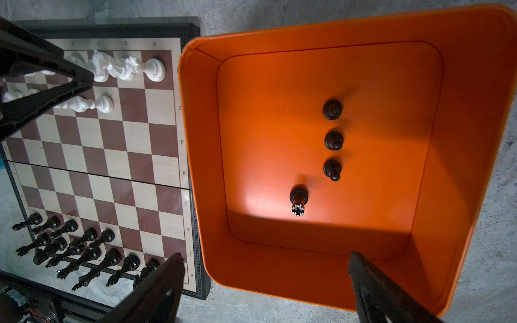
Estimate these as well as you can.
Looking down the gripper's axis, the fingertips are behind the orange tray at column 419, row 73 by 3.4 in.
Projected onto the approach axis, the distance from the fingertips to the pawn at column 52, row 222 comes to 4.9 in.
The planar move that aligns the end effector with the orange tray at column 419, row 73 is 4.6 in to the right and 3.2 in up.
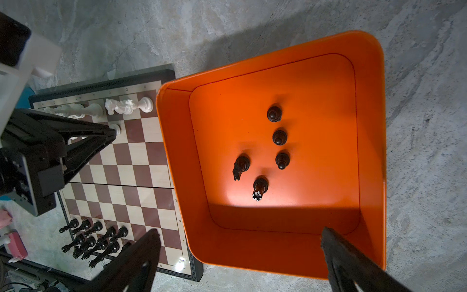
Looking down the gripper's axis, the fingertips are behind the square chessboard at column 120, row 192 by 5.5 in.
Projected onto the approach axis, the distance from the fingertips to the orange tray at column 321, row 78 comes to 4.3 in.
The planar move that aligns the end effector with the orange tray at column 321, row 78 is 3.2 in to the right and 2.7 in up.
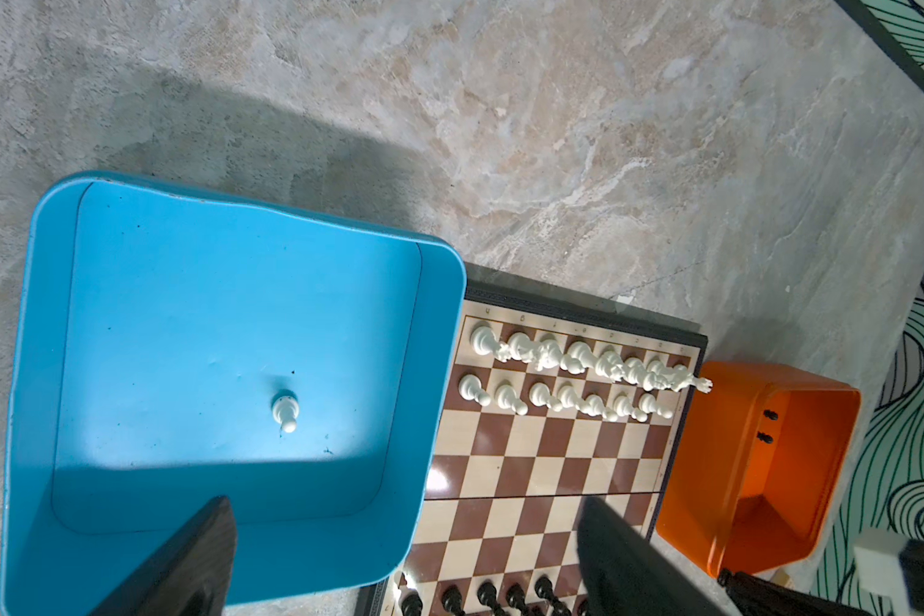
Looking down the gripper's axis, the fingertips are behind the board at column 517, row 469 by 6.3 in.
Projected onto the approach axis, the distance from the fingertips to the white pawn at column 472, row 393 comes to 5.9 in.
